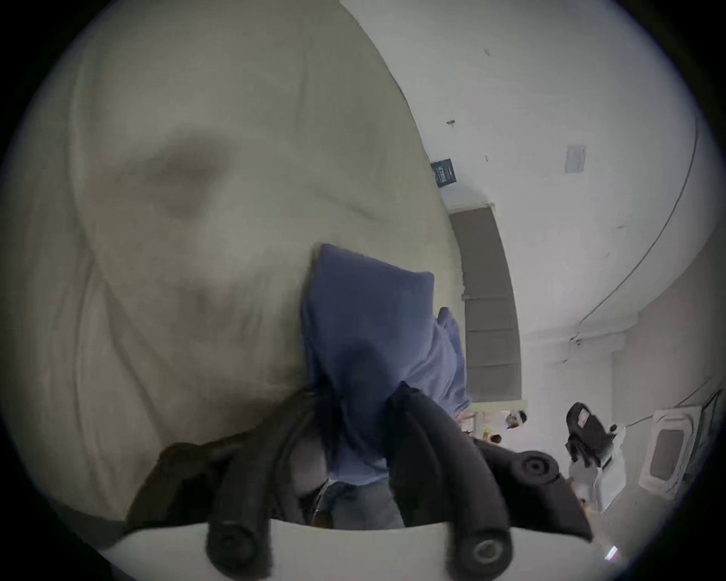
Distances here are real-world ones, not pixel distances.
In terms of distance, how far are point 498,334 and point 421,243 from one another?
761 mm

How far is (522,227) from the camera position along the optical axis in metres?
1.33

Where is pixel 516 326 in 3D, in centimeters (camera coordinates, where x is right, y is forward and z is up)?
(70.7, 82.1, -16.2)

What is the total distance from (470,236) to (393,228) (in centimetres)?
110.2

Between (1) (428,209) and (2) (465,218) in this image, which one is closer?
(1) (428,209)

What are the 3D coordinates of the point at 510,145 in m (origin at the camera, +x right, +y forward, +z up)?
(0.799, 0.807, 0.799)

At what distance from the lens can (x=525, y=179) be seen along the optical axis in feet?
3.18

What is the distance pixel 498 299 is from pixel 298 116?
107.9 cm

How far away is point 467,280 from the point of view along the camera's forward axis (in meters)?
1.02

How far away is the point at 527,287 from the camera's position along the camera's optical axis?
1.97m

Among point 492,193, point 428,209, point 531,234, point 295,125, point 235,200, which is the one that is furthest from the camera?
point 531,234

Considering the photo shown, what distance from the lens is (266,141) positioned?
0.08 m

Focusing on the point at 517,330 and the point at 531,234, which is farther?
the point at 531,234

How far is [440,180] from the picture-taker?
113.5 centimetres

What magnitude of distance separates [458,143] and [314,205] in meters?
1.20

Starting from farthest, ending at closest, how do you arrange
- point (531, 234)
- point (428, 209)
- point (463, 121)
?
point (531, 234)
point (463, 121)
point (428, 209)

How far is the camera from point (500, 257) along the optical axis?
994 millimetres

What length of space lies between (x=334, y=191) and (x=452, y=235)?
100.9 centimetres

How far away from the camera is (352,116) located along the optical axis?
163 mm

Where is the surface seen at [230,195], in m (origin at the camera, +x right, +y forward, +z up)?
(-0.049, 0.064, 0.035)

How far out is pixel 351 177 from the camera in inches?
5.91

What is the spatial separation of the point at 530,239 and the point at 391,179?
1.83 meters

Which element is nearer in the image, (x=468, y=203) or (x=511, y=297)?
(x=511, y=297)
